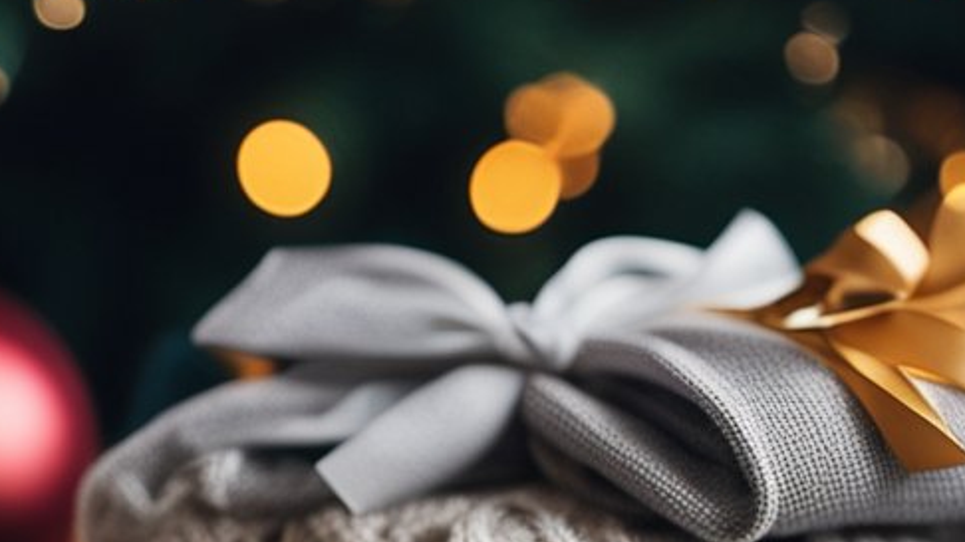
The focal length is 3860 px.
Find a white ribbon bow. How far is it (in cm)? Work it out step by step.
Position in the image: (457, 342)
Opposite edges: (201, 342), (795, 261)
Span in the image = sqrt((795 - 201)**2 + (342 - 261)**2) = 599 px
Real span ~ 14.6 cm
Depth = focal length * real span / span in the image = 3860 * 14.6 / 599 = 94.1 cm
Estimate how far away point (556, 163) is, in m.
1.326
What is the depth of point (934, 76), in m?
1.391
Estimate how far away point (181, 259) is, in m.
1.325
